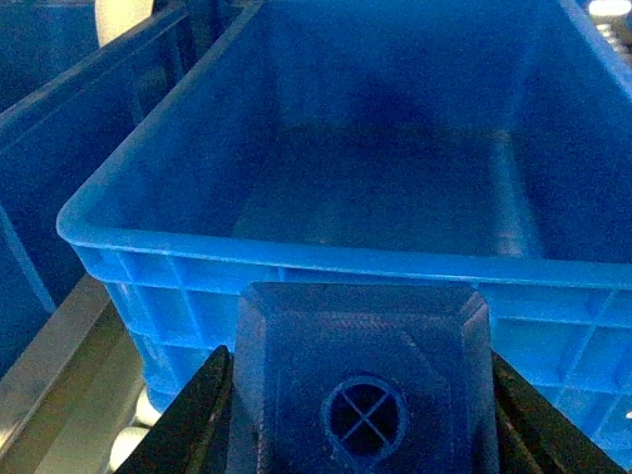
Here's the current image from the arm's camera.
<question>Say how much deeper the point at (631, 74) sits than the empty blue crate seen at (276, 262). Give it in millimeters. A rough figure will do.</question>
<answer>119</answer>
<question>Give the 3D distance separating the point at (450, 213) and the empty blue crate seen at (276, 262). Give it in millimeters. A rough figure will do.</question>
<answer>320</answer>
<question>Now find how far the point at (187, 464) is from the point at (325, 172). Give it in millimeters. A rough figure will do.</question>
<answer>516</answer>
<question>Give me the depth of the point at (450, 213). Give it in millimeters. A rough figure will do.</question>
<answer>506</answer>
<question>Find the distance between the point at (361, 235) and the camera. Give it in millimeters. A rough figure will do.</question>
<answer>493</answer>
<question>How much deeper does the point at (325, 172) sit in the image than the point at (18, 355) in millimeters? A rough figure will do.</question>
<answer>183</answer>
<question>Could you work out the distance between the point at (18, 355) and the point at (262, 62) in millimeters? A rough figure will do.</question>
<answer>381</answer>
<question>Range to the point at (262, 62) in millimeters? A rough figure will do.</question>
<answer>568</answer>
